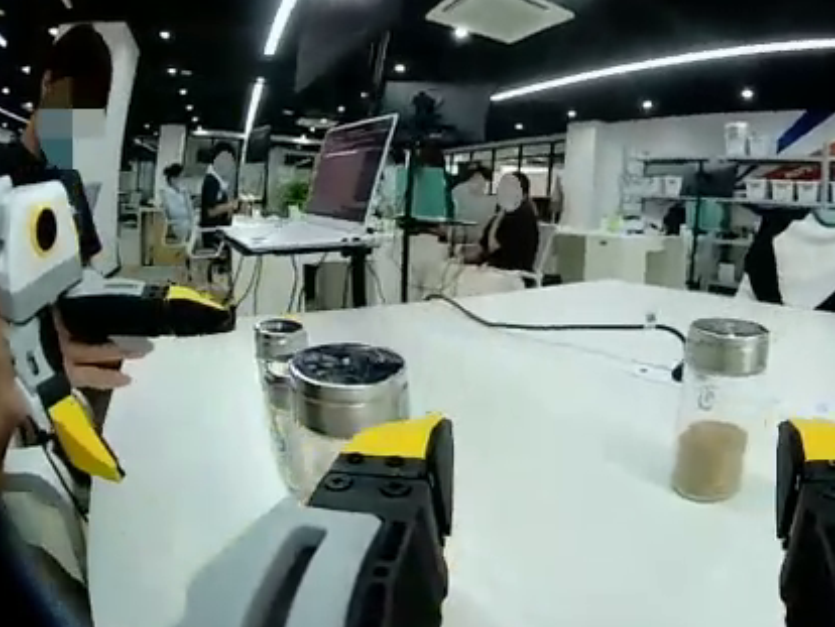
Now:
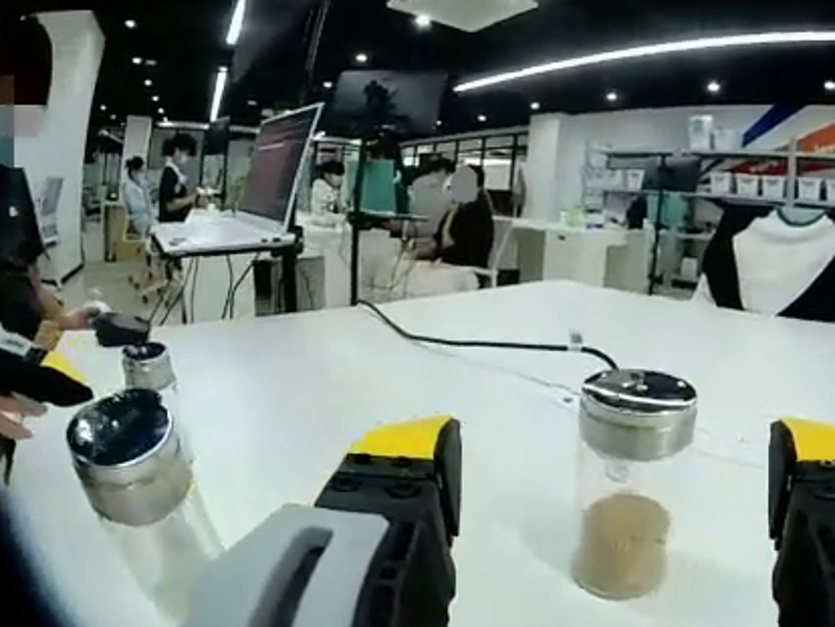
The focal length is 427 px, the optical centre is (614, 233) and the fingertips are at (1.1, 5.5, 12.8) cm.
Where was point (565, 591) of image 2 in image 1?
[665, 502]
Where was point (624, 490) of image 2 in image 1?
[712, 418]
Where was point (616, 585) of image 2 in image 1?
[708, 489]
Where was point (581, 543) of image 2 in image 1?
[680, 459]
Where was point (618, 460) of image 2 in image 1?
[706, 389]
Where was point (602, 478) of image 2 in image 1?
[693, 410]
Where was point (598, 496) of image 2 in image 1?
[690, 423]
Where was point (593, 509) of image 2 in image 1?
[689, 432]
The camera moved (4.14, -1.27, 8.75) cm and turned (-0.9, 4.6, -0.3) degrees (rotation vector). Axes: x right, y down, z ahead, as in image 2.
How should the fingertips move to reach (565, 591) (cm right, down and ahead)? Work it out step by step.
Match in image 1: (665, 502)
Lens distortion: too large to triangulate
Depth by eye ≈ 16.9 cm
Right of the camera ≈ -2.6 cm
Down from the camera ≈ 19.5 cm
Offset = (right, down, depth) - fingertips = (-2.6, 19.5, 16.9) - (1.1, 5.5, 12.8) = (-3.7, 14.0, 4.1) cm
If I closed now, would that point be between the fingertips? no
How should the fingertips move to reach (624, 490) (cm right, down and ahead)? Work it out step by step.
Match in image 1: (712, 418)
Lens distortion: too large to triangulate
Depth by eye ≈ 16.6 cm
Right of the camera ≈ 0.4 cm
Down from the camera ≈ 11.6 cm
Offset = (right, down, depth) - fingertips = (0.4, 11.6, 16.6) - (1.1, 5.5, 12.8) = (-0.7, 6.1, 3.8) cm
If I closed now, would that point be between the fingertips? no
